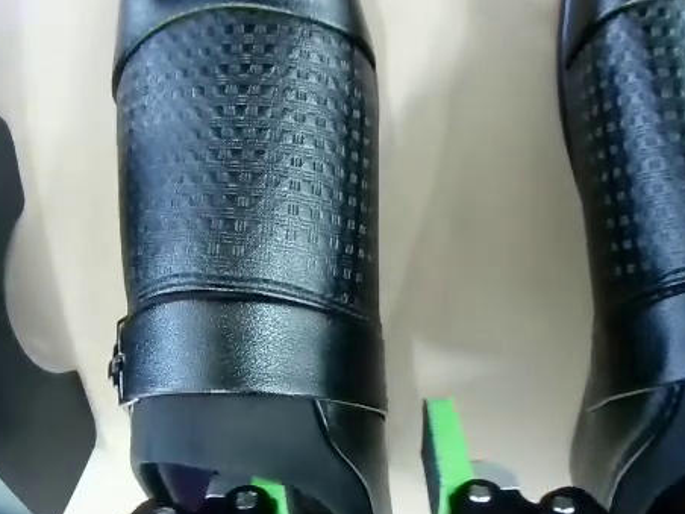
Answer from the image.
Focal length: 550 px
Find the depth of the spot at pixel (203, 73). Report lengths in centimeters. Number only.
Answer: 13.3
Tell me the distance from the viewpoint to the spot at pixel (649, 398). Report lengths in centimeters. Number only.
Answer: 11.5
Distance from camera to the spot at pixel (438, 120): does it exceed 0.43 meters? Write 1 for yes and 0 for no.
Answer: 0
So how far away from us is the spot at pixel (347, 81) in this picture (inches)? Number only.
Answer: 5.7
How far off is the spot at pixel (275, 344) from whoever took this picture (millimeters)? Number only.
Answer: 121
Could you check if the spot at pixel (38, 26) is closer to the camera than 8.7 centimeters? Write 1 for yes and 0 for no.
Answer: 0
